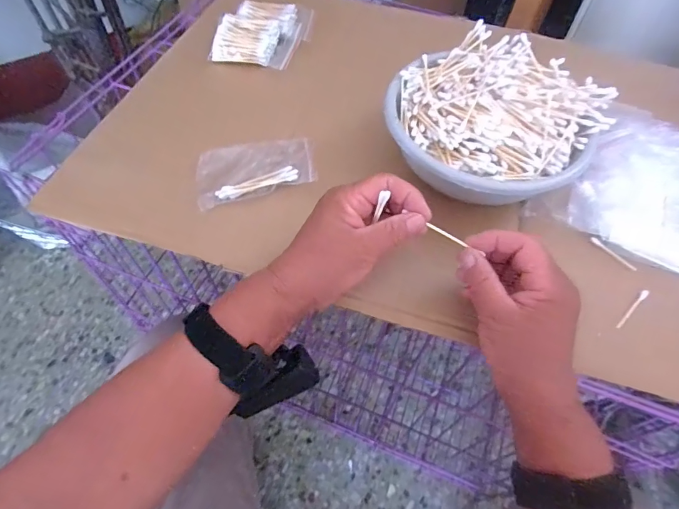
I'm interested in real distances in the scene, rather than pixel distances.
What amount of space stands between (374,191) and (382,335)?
2.188 feet

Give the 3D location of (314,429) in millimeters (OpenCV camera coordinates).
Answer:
(-50, 345, 856)

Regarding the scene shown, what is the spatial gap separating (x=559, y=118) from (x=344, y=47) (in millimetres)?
369

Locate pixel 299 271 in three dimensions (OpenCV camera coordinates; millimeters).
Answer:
(-30, 12, 318)

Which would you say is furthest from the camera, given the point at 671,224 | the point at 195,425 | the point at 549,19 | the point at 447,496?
the point at 549,19

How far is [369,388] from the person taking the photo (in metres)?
0.89

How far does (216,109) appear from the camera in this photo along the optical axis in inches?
21.61

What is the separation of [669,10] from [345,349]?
925 mm

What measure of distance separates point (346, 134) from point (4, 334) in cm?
83.8

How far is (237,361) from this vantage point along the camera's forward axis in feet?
0.99

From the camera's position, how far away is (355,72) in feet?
2.14

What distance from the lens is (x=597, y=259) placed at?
1.295 ft

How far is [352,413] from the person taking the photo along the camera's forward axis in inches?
34.20

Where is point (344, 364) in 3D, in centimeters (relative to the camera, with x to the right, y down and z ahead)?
(1.1, 23.1, 90.9)

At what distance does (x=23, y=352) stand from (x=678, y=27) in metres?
1.46

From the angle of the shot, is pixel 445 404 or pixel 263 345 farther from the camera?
pixel 445 404

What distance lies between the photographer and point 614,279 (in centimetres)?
39.2

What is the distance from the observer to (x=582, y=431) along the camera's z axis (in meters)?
0.27

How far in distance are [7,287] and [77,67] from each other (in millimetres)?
528

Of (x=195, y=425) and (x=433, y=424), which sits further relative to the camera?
(x=433, y=424)

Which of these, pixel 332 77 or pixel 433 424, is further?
pixel 433 424

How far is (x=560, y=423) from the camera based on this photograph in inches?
10.83

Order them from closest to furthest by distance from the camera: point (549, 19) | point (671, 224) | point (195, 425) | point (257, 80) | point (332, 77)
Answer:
point (195, 425), point (671, 224), point (257, 80), point (332, 77), point (549, 19)
